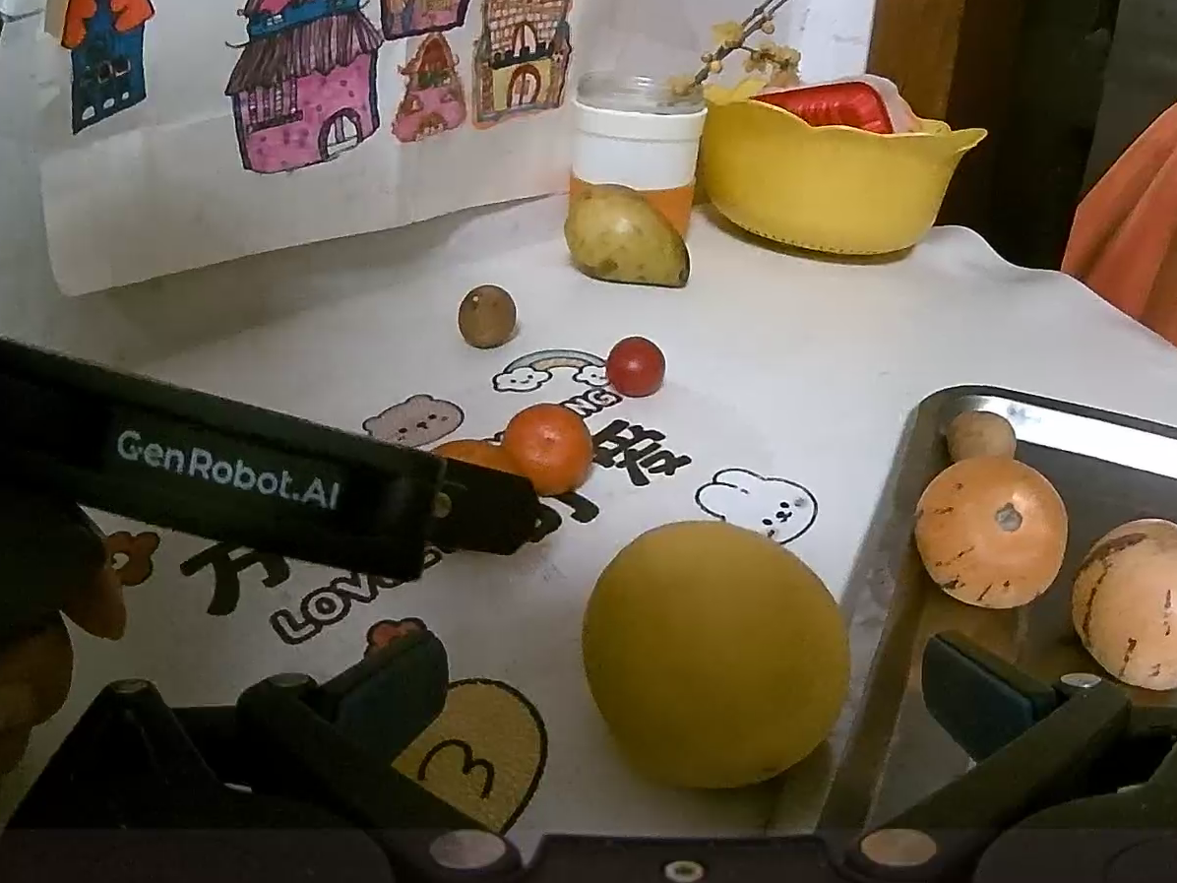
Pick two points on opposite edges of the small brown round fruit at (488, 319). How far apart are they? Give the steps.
Real size ≈ 2.9 cm
Edges: (488, 284), (488, 348)
Apparent size = 348 - 284 = 64 px
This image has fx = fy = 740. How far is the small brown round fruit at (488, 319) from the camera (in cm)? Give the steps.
Distance = focal length × real size / apparent size = 740 × 2.9 / 64 = 33.5 cm
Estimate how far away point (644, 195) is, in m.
0.419
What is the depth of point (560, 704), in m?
0.172
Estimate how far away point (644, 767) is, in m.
0.157
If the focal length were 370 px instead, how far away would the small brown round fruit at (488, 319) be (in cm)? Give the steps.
Distance = focal length × real size / apparent size = 370 × 2.9 / 64 = 16.8 cm
